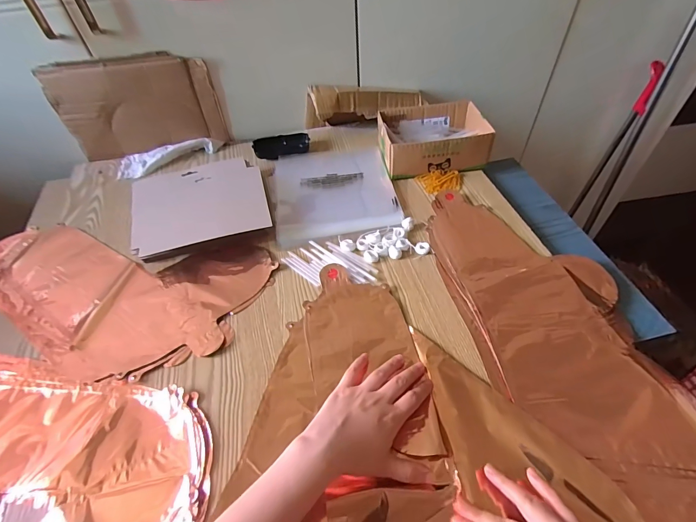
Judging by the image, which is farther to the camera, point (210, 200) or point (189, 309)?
point (210, 200)

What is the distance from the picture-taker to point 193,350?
45.9cm

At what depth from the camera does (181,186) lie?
0.626 metres

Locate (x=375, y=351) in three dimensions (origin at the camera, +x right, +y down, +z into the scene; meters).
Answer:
(0.034, 0.111, 0.443)

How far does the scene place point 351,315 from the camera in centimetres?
47.7

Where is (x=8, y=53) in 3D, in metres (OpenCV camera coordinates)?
(-0.981, -0.600, 1.045)

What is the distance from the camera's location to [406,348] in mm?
442

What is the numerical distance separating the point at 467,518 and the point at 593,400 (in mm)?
189

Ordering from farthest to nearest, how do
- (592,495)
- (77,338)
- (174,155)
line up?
1. (174,155)
2. (77,338)
3. (592,495)

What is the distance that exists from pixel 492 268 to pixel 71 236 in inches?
27.19

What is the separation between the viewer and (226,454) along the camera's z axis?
0.381 metres

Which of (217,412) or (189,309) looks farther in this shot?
(189,309)

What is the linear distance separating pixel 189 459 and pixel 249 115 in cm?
65.5

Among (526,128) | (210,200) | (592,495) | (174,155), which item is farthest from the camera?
(526,128)

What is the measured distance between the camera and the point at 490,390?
40.3cm

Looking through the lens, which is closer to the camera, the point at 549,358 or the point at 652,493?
the point at 652,493

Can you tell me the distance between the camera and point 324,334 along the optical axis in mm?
461

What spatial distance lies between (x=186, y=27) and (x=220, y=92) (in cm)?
11.7

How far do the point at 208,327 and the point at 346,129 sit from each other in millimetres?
530

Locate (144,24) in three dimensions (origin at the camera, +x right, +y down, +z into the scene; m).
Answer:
(-0.349, -0.406, 0.619)

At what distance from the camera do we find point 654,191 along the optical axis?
182.0 cm

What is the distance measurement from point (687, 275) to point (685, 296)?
0.119 meters

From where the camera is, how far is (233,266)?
0.549 m
